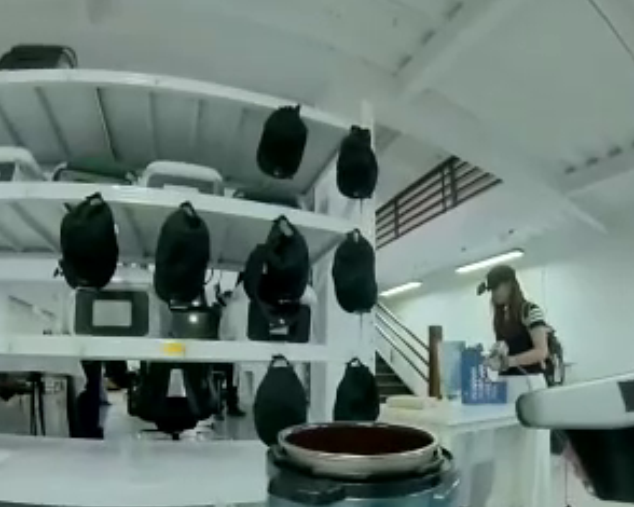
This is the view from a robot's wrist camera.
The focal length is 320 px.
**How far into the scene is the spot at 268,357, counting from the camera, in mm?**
About 882 mm.

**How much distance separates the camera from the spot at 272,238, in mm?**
About 961 mm.

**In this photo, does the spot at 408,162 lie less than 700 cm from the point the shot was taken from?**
Yes.

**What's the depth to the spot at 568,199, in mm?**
About 2940 mm.

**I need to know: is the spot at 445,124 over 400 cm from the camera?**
No.

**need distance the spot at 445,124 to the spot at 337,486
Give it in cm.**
About 260.9 cm.

